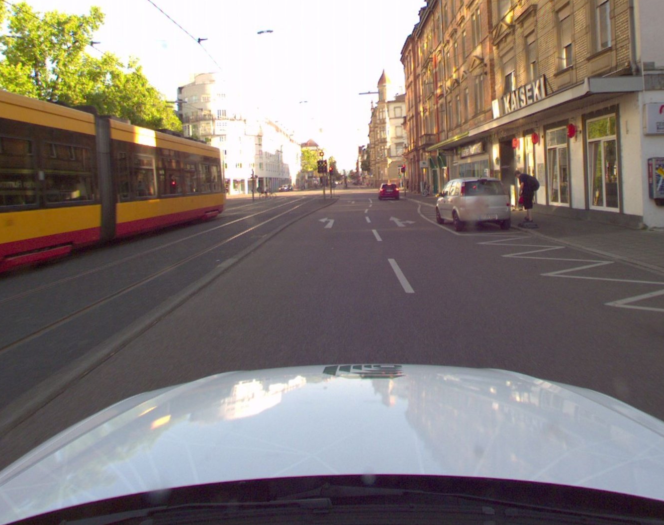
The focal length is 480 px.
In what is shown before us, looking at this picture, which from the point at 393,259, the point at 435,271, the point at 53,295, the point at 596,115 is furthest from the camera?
the point at 596,115

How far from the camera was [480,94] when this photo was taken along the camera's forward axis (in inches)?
1002

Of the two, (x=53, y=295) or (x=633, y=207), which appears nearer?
(x=53, y=295)

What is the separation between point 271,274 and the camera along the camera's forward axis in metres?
8.24

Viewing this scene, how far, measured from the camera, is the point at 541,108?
14656 mm

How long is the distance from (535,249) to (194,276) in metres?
7.08

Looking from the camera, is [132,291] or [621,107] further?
[621,107]

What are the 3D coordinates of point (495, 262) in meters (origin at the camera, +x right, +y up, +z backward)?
(3.06, 0.02, -8.92)

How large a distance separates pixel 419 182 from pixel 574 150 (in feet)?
115

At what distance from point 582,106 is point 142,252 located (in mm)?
13551

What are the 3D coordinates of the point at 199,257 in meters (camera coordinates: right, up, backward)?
(-2.65, 0.15, -10.03)

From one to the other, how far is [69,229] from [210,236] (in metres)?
4.38

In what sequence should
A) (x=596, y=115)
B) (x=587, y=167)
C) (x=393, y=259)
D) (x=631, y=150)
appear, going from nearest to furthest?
(x=393, y=259), (x=631, y=150), (x=596, y=115), (x=587, y=167)

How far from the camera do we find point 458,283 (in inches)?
284

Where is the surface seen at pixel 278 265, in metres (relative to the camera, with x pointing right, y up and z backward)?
(-0.94, -0.03, -9.04)

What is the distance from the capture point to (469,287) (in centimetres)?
693

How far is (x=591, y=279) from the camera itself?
23.7ft

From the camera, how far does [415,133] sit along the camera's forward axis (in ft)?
164

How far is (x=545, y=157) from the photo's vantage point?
17701 millimetres

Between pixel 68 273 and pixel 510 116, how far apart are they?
599 inches

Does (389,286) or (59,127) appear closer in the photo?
(389,286)

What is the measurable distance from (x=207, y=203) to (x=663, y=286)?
16.8 m

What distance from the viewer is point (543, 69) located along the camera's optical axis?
56.8ft
